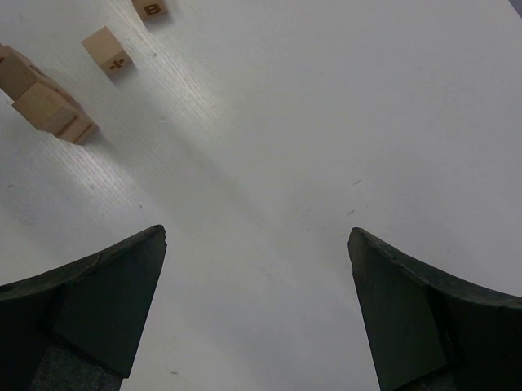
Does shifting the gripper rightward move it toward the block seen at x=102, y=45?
no
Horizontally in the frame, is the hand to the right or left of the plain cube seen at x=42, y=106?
right
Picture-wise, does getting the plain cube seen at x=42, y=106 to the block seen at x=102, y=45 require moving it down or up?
up
